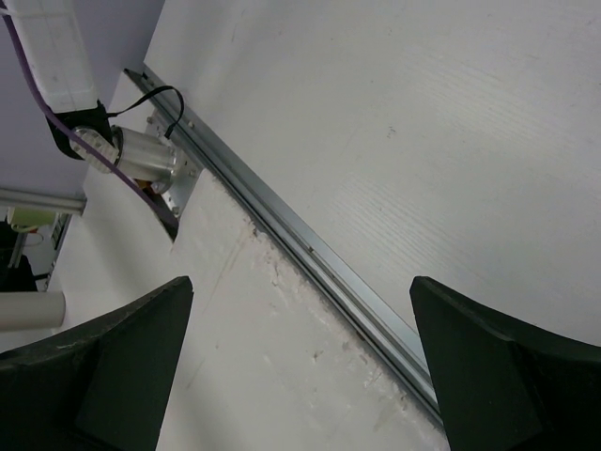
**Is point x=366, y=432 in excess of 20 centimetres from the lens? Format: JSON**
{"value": true}

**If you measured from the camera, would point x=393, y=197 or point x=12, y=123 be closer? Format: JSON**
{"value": "point x=393, y=197"}

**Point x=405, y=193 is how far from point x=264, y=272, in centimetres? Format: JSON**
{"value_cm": 17.1}

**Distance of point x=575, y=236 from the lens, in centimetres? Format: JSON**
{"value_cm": 21.5}

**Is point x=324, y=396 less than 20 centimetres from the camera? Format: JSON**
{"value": false}

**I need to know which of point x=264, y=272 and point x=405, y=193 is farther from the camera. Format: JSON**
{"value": "point x=264, y=272"}

